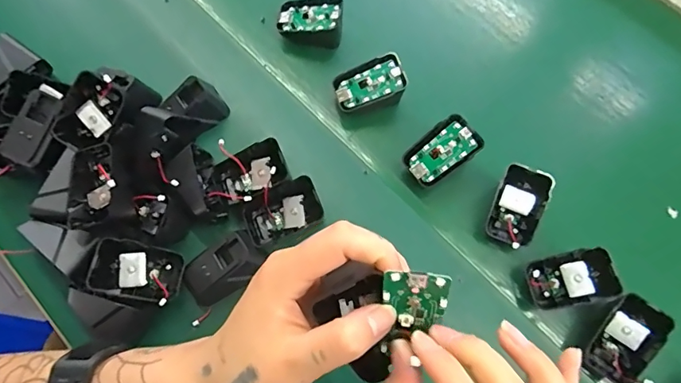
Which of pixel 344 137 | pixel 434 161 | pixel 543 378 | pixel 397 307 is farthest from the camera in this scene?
pixel 344 137

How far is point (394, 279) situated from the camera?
0.716 feet

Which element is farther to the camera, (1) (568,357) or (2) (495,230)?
(2) (495,230)

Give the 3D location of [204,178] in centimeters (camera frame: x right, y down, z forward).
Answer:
(-12.9, -1.2, 42.9)

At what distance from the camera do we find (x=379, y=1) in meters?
0.545

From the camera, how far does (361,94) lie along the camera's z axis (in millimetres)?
445

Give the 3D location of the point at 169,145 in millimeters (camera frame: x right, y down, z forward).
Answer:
(-156, -42, 412)

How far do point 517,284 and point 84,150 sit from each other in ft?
1.321

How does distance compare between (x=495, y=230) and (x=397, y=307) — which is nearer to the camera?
(x=397, y=307)

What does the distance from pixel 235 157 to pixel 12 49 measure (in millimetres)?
244

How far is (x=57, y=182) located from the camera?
38.5 centimetres

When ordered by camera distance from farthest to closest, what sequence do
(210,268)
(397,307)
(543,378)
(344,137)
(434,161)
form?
(344,137) > (434,161) > (210,268) > (397,307) > (543,378)

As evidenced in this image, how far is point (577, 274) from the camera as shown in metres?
0.391

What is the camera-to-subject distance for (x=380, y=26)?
551 millimetres

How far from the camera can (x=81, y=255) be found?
1.227ft

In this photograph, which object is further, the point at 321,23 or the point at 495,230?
the point at 321,23

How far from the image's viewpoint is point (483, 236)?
429mm

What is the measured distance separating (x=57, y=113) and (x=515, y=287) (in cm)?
43.5

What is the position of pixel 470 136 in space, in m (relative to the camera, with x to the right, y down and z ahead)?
(0.120, -0.051, 0.418)

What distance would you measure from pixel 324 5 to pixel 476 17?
0.179 m

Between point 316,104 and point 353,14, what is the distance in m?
0.157

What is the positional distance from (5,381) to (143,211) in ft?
0.531

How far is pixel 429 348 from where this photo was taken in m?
0.207
